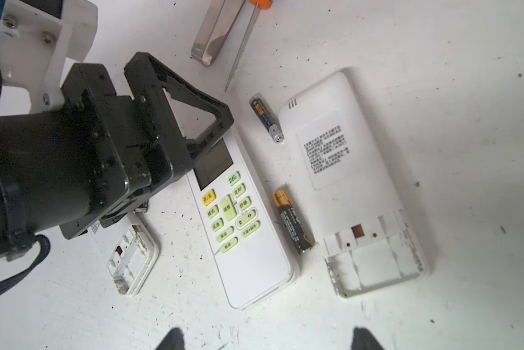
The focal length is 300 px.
Using the face-down remote seen at [347, 168] as the anchor, say whether the face-up remote seen at [250, 265] is right or left of it in the image. Answer: Left.
Does the gripper undershoot the face-up remote seen at [250, 265] with its fingertips when it advances 60 mm in its pointing direction? Write 1 for yes and 0 for no. Answer: 1
Does moving the gripper forward 100 mm result in the fingertips stopping short of the blue battery seen at [265, 118]? Write 1 for yes and 0 for no. Answer: 1
Compared to the metal strip, does the face-down remote seen at [347, 168] lie to the left or the right in this wrist-camera image? Answer: Right.
For avoiding the black-and-gold battery seen at [293, 221], which lateral direction is correct for the gripper? Answer: Left.
With respect to the camera, is the metal strip moved farther or closer when it's brought to the face-down remote seen at [347, 168]? Answer: Closer.
Image-space vertical direction needed to move the face-up remote seen at [250, 265] onto the face-down remote seen at [347, 168]: up or down? Answer: Up.
